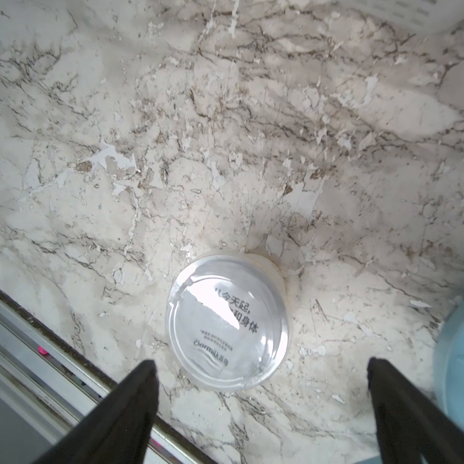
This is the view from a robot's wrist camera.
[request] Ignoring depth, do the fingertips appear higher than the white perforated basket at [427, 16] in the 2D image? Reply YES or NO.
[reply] NO
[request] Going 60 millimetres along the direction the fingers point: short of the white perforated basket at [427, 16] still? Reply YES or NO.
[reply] YES
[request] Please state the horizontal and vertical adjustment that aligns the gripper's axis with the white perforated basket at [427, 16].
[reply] Right by 9.8 centimetres, then up by 12.4 centimetres
